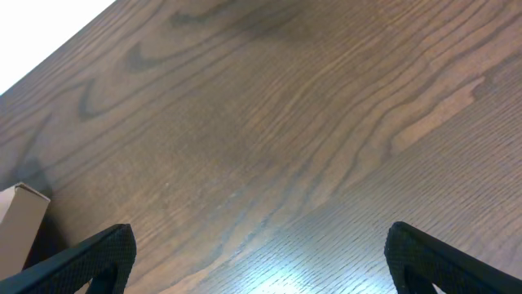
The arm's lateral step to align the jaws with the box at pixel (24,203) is 27.0 cm left.
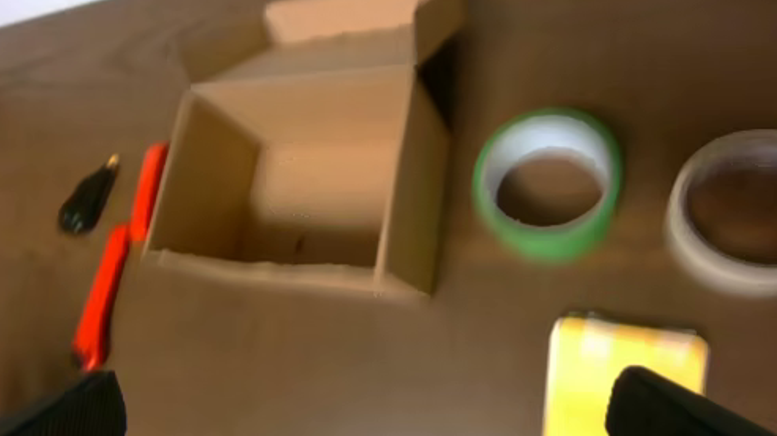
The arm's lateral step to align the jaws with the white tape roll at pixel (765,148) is 25.3 cm right.
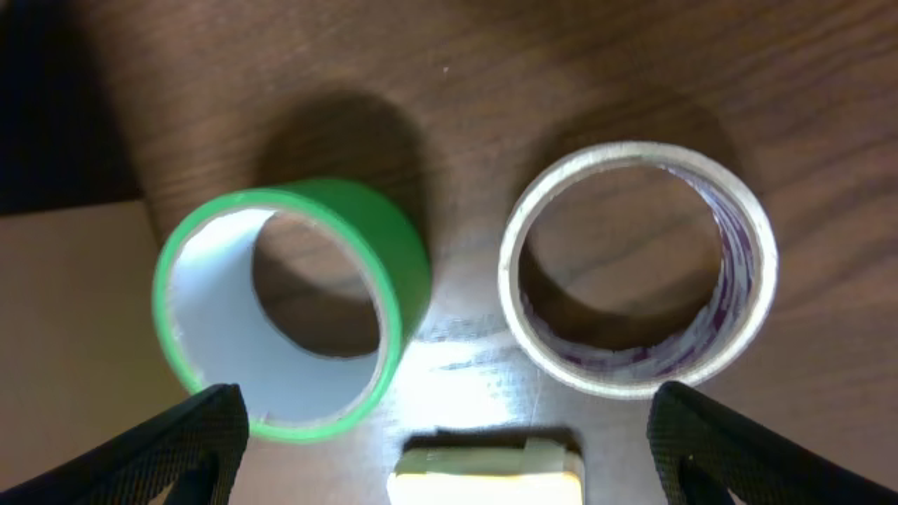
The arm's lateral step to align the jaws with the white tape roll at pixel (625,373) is 6.8 cm right.
